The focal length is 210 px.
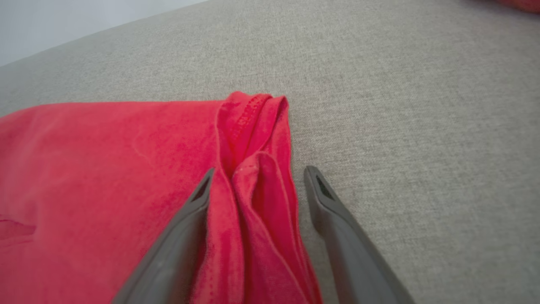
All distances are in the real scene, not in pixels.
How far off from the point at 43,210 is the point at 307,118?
157mm

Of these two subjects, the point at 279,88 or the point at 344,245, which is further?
the point at 279,88

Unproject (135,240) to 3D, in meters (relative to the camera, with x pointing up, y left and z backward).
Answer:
(-0.034, 0.063, -0.096)

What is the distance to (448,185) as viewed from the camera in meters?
0.088

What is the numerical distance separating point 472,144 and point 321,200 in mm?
81

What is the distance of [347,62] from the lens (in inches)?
5.35

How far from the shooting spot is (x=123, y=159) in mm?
120

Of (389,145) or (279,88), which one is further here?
(279,88)

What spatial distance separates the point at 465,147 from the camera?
9.5 centimetres

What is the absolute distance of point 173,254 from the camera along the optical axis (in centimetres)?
6.5

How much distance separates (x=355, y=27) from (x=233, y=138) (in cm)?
13.6

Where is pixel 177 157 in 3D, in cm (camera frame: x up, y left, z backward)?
(0.6, 5.1, -11.5)

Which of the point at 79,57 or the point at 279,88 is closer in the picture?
the point at 279,88

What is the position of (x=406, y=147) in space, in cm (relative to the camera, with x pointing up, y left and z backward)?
(1.0, -6.8, -10.0)

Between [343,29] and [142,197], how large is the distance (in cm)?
18.2

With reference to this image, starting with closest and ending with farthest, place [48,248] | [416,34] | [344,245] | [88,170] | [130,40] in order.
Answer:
[344,245], [48,248], [88,170], [416,34], [130,40]

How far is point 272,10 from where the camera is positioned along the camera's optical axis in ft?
0.656

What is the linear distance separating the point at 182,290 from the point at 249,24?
215mm

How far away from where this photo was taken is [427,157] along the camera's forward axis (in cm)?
9.6

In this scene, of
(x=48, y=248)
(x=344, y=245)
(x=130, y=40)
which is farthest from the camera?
(x=130, y=40)

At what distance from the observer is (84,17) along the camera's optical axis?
0.463 meters

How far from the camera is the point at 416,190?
0.294 feet

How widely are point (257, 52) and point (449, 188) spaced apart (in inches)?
5.90
